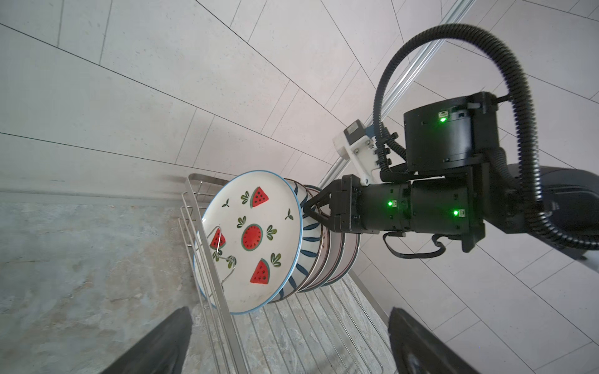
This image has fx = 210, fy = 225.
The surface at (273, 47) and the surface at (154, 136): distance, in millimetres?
About 268 mm.
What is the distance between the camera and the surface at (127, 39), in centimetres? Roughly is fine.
About 28 cm.
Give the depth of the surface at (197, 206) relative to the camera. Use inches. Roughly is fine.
About 12 in.
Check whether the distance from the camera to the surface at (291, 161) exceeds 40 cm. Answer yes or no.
Yes.
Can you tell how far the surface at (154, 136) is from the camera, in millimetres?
About 376 mm.
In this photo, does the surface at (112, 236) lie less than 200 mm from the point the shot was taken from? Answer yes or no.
No.
